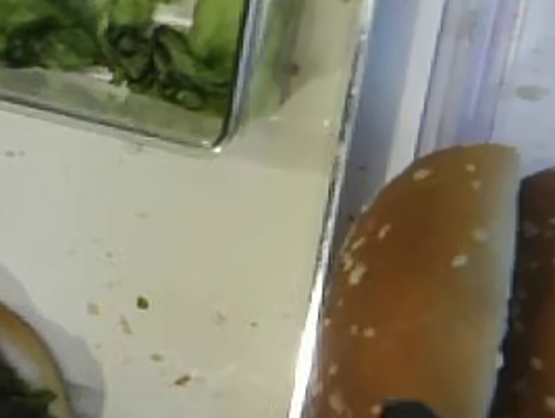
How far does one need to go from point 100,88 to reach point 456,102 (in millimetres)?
102

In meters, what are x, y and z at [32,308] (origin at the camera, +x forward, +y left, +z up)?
(0.318, 0.078, -0.032)

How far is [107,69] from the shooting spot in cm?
29.5

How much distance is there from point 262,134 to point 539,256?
11.1cm

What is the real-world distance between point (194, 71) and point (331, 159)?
45mm

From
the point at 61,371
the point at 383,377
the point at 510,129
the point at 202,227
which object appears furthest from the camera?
the point at 61,371

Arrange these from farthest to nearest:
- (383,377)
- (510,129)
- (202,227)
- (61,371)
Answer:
1. (61,371)
2. (202,227)
3. (510,129)
4. (383,377)

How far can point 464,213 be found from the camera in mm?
179

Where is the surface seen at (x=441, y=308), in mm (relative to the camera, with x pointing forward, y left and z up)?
(172, -27, -17)

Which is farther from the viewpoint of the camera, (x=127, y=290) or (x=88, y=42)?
(x=127, y=290)

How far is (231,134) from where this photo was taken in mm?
235

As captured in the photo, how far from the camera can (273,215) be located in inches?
11.39

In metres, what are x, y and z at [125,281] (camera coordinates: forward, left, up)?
(0.306, 0.046, -0.022)

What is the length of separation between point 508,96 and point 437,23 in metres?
0.026

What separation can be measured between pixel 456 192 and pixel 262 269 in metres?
0.115

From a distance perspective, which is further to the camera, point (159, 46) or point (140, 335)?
point (140, 335)

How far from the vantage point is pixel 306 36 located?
0.279m

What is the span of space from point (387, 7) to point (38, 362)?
5.85 inches

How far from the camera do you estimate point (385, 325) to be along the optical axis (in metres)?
0.177

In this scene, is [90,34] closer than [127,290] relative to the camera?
Yes

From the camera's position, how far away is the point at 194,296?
0.300 m

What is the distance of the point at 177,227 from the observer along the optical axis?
299mm

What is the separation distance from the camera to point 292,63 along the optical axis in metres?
0.281
